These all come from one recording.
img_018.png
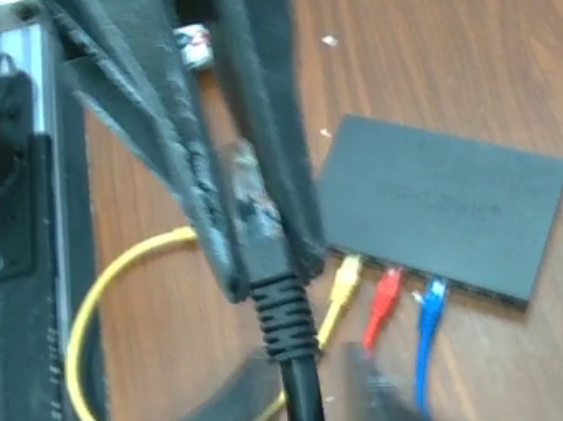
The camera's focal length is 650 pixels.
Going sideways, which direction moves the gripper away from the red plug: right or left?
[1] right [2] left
2
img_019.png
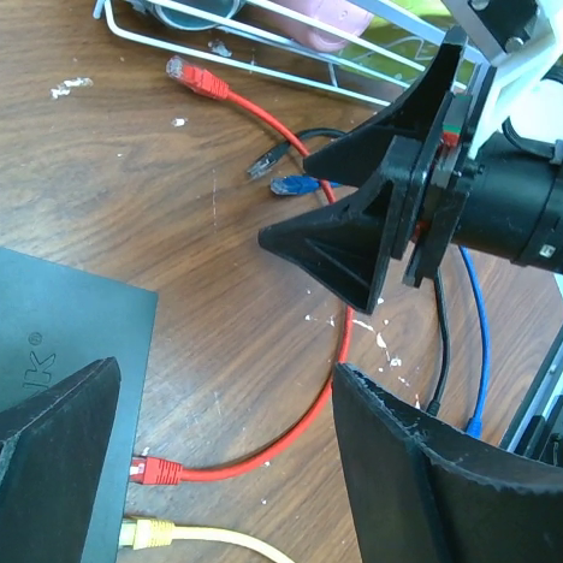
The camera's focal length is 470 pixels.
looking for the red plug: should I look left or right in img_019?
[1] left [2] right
1
